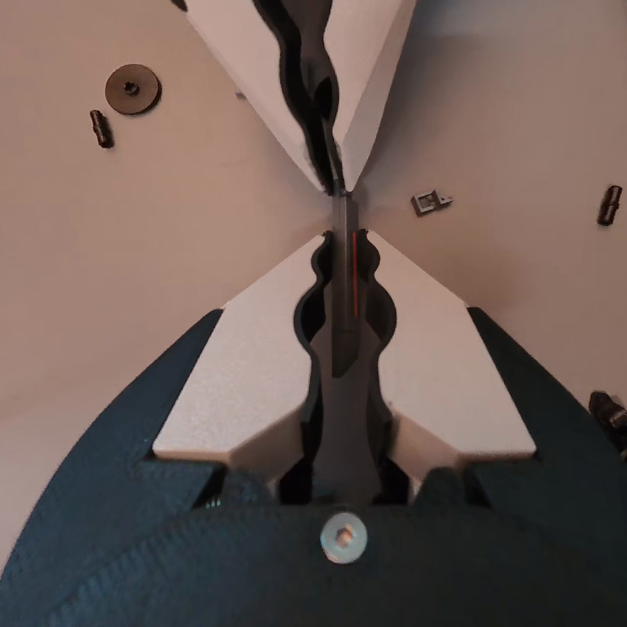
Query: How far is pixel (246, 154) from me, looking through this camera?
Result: 0.161m
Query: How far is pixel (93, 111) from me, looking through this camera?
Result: 0.164m
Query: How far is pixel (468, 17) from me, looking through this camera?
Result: 0.151m
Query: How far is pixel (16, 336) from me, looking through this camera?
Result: 0.171m
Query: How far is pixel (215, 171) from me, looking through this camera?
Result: 0.163m
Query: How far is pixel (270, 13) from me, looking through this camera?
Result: 0.092m
